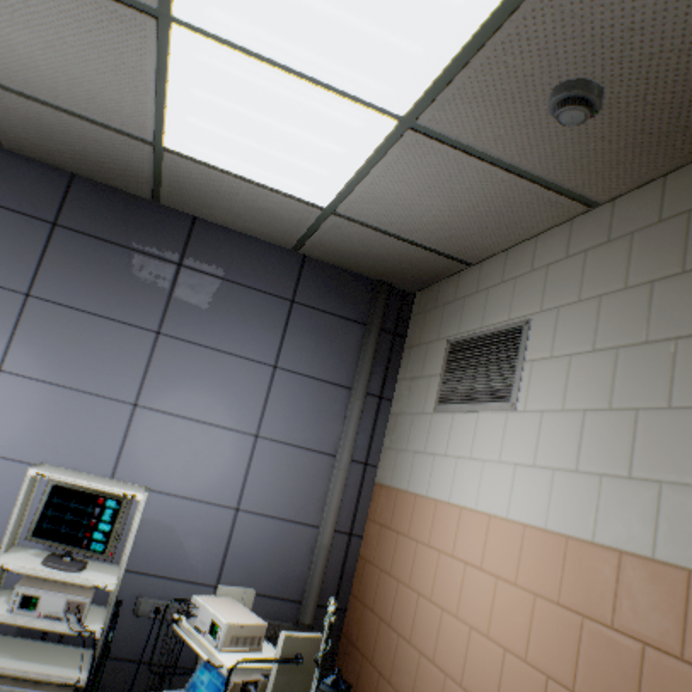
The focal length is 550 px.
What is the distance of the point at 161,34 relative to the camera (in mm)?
2055

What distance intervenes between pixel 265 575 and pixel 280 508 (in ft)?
1.40

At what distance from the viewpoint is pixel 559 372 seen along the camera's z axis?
97.5 inches

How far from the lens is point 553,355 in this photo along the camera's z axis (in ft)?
8.37

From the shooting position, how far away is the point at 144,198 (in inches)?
141

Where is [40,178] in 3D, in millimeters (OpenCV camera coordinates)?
(-1974, -1081, 3374)

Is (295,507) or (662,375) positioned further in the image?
(295,507)

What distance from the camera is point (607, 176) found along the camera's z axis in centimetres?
231

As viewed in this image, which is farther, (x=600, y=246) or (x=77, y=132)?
(x=77, y=132)

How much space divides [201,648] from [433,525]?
53.0 inches

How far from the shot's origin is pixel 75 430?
327 cm

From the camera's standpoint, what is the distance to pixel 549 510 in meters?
2.29

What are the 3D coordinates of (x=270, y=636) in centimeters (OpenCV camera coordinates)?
(-49, 184, 347)

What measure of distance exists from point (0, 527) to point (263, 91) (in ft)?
9.25

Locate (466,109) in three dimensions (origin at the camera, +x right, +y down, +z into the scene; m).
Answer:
(0.45, -0.90, 2.09)

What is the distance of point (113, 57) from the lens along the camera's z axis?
2.22 metres

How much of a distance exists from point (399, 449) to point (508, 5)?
268cm

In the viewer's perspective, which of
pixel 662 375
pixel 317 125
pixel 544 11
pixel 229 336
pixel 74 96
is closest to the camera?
pixel 544 11

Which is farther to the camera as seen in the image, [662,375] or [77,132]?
[77,132]

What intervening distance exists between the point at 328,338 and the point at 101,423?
63.4 inches

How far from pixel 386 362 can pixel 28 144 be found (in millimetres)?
2744

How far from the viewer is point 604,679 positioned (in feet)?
6.09

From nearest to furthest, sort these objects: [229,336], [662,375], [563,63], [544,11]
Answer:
[544,11]
[563,63]
[662,375]
[229,336]
